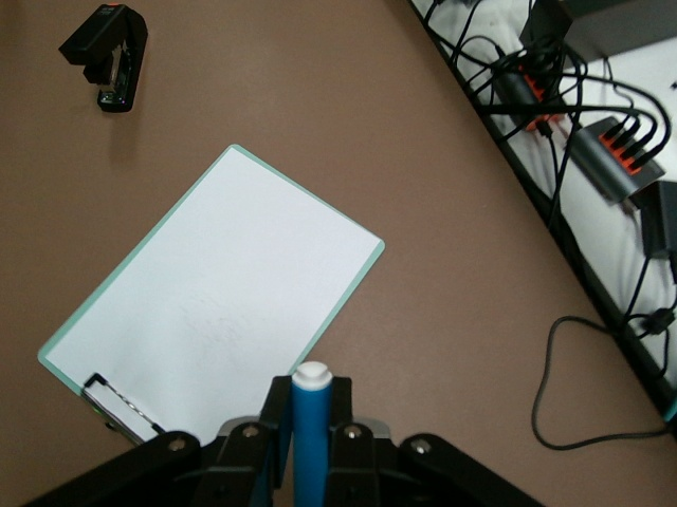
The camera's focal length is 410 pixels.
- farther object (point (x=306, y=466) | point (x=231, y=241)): Point (x=231, y=241).
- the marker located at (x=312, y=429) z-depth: 152 millimetres.
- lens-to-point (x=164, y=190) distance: 470 millimetres.
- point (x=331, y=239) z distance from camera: 450 millimetres.
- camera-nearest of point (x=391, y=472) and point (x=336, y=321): Point (x=391, y=472).
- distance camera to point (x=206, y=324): 419 millimetres.
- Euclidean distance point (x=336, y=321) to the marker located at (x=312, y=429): 271 millimetres.
